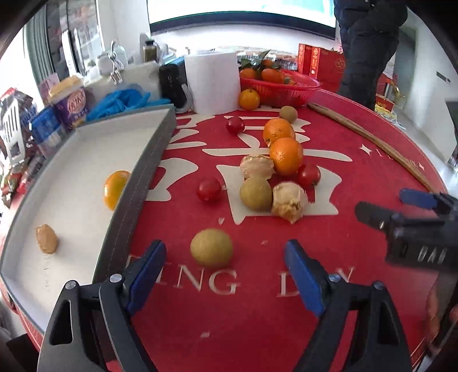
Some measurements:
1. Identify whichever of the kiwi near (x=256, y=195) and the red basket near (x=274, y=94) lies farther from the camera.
The red basket
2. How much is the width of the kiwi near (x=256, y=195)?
0.025 m
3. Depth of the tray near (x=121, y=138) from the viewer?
0.226 m
